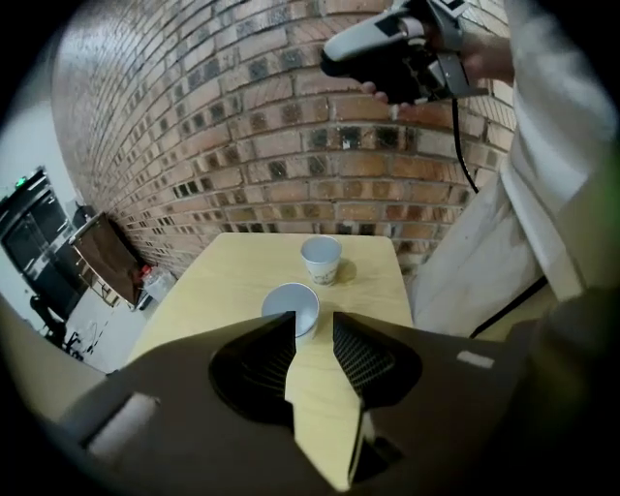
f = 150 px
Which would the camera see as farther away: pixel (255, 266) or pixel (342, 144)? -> pixel (255, 266)
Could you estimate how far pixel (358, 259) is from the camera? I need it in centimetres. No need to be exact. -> about 35 cm
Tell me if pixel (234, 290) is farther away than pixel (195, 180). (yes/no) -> no
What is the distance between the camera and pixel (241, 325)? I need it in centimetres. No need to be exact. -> about 7 cm
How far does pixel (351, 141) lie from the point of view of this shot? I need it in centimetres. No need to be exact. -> about 27 cm
